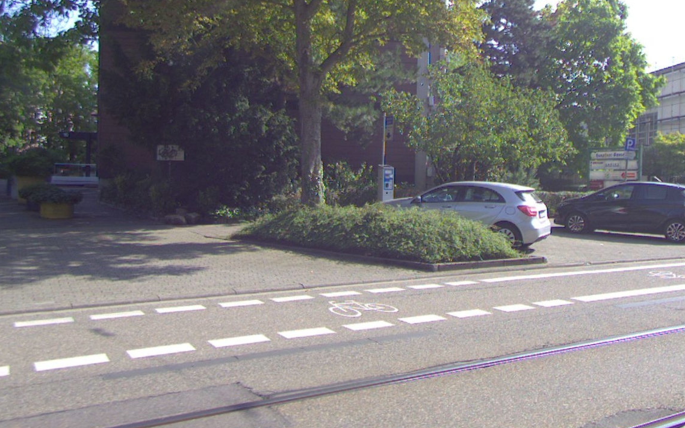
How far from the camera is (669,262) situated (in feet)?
37.6

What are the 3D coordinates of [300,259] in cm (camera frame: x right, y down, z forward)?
(-73, 76, 1044)

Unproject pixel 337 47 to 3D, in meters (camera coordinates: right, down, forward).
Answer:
(-0.11, -3.58, 13.05)

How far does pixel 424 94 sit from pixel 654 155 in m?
27.0

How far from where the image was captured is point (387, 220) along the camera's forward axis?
35.9 ft

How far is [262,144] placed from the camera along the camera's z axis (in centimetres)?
1607

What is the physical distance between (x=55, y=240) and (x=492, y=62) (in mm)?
21744

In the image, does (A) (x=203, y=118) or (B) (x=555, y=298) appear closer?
(B) (x=555, y=298)

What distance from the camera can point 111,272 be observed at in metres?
8.76

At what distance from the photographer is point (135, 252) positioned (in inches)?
419

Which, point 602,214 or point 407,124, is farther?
point 407,124

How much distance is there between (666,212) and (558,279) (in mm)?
8969

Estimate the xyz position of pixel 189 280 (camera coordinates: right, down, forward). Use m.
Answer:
(-2.14, 0.89, 8.36)

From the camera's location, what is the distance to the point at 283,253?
36.1 ft

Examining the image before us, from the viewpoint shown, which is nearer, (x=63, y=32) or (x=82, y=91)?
(x=63, y=32)

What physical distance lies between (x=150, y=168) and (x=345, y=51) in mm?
11355

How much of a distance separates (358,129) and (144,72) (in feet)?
26.6

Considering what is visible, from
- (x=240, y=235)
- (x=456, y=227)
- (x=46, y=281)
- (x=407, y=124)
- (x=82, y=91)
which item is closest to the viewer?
(x=46, y=281)

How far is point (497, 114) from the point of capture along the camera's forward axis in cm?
2037

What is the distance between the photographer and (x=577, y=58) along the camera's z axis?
35.3 meters

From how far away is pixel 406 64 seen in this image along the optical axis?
21907mm

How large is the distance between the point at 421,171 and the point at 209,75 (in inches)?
426

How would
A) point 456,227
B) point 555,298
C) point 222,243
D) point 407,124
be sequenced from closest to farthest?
point 555,298, point 456,227, point 222,243, point 407,124
